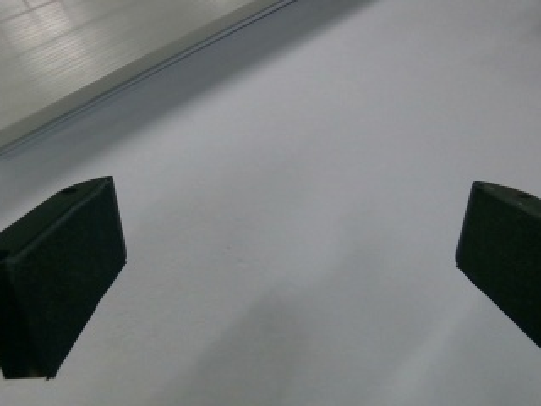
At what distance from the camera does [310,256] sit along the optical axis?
0.530ft

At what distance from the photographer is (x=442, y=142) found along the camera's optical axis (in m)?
0.198

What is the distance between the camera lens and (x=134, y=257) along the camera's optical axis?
0.540 feet

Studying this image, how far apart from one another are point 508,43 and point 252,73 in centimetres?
17.3

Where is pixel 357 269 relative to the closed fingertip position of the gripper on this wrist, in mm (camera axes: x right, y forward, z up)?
(29, 46, -26)

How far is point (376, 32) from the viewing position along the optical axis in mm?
260

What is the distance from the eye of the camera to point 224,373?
13.5cm

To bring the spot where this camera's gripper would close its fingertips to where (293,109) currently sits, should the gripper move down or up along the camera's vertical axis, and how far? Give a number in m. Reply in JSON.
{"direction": "up", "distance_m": 0.057}

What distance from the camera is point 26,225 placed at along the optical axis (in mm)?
70

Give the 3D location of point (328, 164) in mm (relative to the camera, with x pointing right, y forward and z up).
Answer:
(30, 191, 20)

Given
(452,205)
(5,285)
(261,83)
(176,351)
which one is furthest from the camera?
(261,83)

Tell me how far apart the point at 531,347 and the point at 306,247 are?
9.2 cm

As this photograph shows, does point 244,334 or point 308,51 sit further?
point 308,51

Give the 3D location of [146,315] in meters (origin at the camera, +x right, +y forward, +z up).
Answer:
(-0.051, 0.149, -0.046)

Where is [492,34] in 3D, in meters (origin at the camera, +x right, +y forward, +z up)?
(0.153, 0.253, 0.116)

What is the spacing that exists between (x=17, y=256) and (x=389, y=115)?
0.196 m

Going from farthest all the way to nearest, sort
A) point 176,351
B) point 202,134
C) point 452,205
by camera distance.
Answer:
point 202,134 → point 452,205 → point 176,351

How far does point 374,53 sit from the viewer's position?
0.807 ft

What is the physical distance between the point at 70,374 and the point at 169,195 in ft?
0.286

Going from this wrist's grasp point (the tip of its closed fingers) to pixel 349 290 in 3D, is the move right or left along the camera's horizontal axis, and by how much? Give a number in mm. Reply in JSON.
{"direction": "right", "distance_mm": 24}

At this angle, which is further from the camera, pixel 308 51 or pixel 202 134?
pixel 308 51

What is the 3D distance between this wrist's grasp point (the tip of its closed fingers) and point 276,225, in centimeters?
6.1

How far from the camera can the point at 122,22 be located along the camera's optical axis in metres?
0.255

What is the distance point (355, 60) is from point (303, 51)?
0.036 meters

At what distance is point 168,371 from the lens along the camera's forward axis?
136 millimetres

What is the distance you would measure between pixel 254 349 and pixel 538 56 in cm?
25.4

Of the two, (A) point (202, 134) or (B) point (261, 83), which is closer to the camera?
(A) point (202, 134)
